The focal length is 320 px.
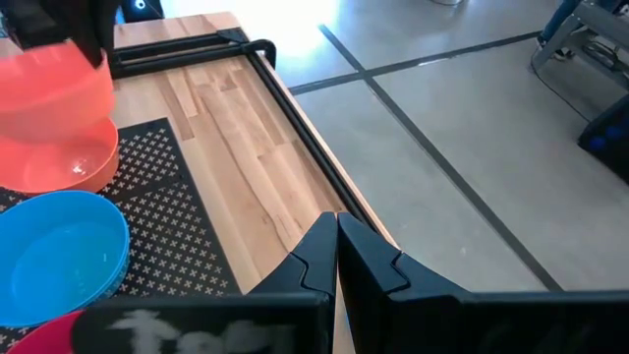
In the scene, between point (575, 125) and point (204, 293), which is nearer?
point (204, 293)

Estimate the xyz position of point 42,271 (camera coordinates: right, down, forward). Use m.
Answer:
(-0.253, 0.090, 0.297)

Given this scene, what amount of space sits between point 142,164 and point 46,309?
176 millimetres

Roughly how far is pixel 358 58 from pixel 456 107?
75.7 centimetres

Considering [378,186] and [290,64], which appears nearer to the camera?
[378,186]

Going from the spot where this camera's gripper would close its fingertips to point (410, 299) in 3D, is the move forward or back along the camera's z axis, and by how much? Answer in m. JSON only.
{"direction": "back", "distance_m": 0.053}

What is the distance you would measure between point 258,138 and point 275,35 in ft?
6.288

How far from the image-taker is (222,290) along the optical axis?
328mm

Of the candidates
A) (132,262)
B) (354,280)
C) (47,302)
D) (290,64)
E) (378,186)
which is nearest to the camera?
(354,280)

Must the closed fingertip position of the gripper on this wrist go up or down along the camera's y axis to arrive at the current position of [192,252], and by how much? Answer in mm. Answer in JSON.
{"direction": "down", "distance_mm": 64}

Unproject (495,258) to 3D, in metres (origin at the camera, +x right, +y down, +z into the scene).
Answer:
(0.872, 0.391, 1.523)

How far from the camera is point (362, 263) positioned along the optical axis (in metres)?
0.077

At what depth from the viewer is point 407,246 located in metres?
1.478

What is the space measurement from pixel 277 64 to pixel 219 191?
1.726 meters

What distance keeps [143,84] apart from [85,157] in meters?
0.340

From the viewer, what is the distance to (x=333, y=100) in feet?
6.485

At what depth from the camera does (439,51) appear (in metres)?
2.516

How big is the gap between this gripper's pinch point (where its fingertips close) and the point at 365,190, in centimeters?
153.2

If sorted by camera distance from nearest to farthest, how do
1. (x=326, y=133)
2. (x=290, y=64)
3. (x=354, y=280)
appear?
1. (x=354, y=280)
2. (x=326, y=133)
3. (x=290, y=64)

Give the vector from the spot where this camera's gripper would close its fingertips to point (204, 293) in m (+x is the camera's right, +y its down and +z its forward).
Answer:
(-0.120, 0.100, 0.214)

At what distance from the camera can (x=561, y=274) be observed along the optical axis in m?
1.532

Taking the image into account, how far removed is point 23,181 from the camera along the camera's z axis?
32.6cm

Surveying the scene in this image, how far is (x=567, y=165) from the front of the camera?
1.981 meters

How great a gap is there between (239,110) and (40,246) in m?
0.419

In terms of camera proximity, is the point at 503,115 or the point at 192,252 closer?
the point at 192,252

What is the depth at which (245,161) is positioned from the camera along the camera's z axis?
1.925 feet

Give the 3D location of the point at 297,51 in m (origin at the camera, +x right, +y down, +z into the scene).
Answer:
(-0.110, -0.859, 2.217)
